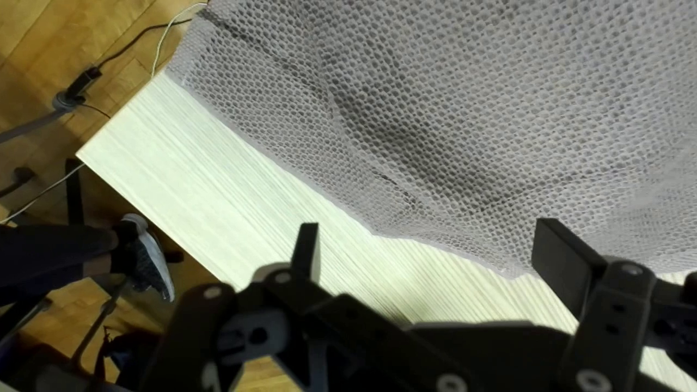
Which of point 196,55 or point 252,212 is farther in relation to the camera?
point 252,212

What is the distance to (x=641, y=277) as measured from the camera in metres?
0.11

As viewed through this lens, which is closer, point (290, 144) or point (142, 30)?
point (290, 144)

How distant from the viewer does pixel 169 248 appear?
5.050 feet

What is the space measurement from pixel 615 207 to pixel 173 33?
1135 millimetres

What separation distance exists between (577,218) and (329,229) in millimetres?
203

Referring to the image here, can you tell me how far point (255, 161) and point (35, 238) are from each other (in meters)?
1.16

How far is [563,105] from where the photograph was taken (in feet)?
0.77

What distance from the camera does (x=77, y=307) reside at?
6.689ft

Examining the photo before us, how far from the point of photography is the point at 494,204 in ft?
0.92

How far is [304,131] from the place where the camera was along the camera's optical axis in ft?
1.00

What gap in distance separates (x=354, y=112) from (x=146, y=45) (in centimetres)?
108.5

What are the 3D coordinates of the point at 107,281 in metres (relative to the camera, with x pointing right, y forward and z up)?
(-1.038, 1.687, -0.381)

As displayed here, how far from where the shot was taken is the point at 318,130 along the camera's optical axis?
297mm

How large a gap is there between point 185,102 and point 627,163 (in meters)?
0.32

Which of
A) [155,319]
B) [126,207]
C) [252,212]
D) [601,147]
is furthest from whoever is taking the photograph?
[155,319]

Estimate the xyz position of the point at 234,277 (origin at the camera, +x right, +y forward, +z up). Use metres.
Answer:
(-0.131, 0.444, -0.096)

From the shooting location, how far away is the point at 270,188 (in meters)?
0.36

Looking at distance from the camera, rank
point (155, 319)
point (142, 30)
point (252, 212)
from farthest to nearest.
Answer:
point (155, 319), point (142, 30), point (252, 212)

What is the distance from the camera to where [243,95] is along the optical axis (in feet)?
0.99

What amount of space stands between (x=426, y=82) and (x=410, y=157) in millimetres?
54

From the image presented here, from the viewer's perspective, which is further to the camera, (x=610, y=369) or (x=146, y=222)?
(x=146, y=222)

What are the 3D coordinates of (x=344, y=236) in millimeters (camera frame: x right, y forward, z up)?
(-7, 374, -42)
